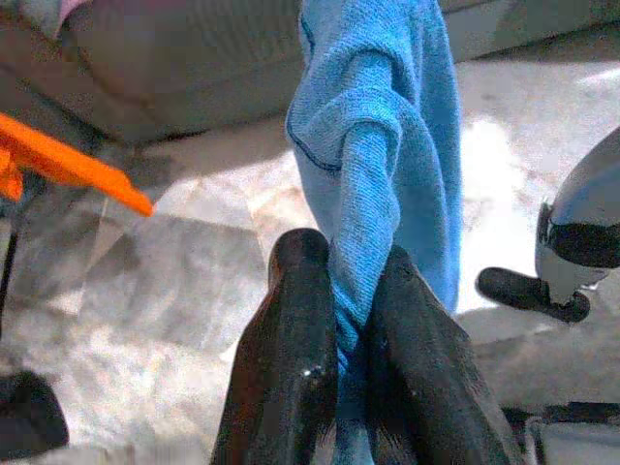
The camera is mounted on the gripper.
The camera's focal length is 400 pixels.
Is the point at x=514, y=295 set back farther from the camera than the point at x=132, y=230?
No
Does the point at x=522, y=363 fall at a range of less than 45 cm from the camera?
No
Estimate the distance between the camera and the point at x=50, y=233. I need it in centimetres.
104.9
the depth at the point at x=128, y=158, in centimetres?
106.1
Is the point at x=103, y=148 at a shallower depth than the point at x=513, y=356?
No
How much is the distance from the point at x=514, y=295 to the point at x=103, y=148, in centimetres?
103.9
